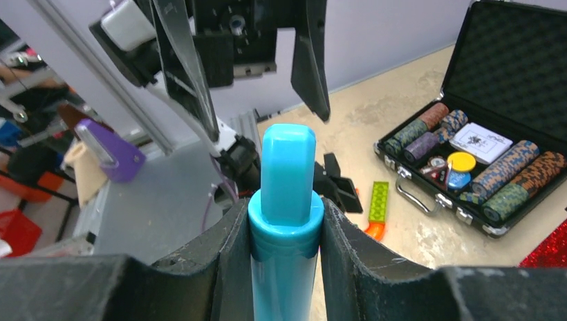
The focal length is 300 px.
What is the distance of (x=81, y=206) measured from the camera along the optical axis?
94.0cm

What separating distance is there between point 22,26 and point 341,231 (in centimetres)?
112.4

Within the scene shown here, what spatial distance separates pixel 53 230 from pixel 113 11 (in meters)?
2.360

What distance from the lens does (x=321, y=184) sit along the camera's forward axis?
0.314 meters

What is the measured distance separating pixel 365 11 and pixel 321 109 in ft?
2.281

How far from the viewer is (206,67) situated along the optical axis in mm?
262

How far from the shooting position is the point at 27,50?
1.043 meters

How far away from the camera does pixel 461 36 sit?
2.046 ft

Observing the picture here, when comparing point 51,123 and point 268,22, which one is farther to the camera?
point 51,123

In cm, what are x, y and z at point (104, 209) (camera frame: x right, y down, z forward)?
(-53.2, 14.5, 89.2)

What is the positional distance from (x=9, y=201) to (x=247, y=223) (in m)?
3.217

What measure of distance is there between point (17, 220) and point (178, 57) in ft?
8.781

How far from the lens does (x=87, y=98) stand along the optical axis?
105.5 cm

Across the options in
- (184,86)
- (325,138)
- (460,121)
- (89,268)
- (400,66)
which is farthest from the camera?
(400,66)

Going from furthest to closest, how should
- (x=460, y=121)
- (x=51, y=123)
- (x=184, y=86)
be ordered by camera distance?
(x=51, y=123) > (x=460, y=121) > (x=184, y=86)

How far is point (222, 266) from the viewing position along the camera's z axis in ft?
0.246

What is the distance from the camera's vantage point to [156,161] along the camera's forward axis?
95.9cm

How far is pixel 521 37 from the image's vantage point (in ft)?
1.765

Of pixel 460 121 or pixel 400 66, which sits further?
pixel 400 66

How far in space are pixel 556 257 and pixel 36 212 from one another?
3126mm

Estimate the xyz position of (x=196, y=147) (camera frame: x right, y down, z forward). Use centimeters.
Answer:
(-27.0, -4.2, 94.1)

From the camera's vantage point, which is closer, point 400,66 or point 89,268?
point 89,268

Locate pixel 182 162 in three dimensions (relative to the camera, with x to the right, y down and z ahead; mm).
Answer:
(-303, 8, 911)
